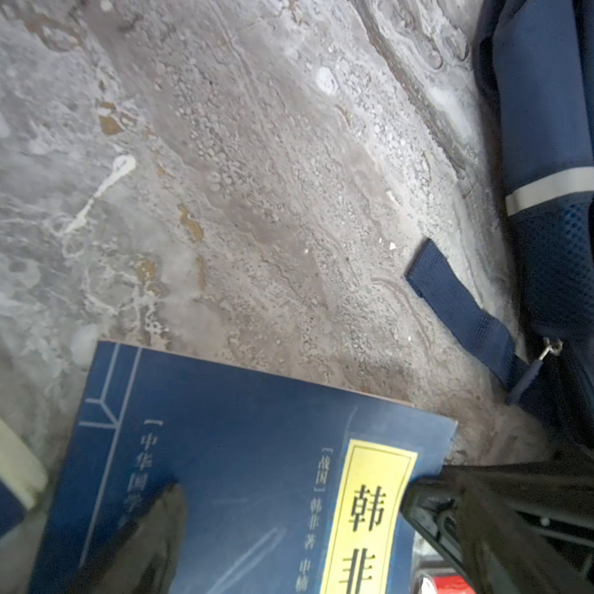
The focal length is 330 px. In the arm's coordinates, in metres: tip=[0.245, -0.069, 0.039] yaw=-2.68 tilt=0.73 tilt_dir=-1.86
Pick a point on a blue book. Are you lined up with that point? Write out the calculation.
Blue book: at (295, 461)
Where the gripper would land, going straight down: (284, 468)
Gap right in the picture: about 0.004 m
Gap up in the picture: about 0.001 m
Picture right, in the arm's axes = (cos(yaw), sin(yaw)) = (cos(-2.68), sin(-2.68)) = (-0.895, -0.445)
Picture up, in the arm's axes = (-sin(yaw), cos(yaw)) = (0.445, -0.895)
Move = gap right * picture right + gap up * picture up = 0.004 * (-0.895, -0.445) + 0.001 * (0.445, -0.895) = (-0.003, -0.003) m
New position = tip + move = (0.245, -0.069) + (-0.003, -0.003) = (0.242, -0.072) m
Length of the move = sqrt((-0.003)^2 + (-0.003)^2) = 0.004 m
Lined up (within 0.02 m)? 0.004 < 0.02, so yes
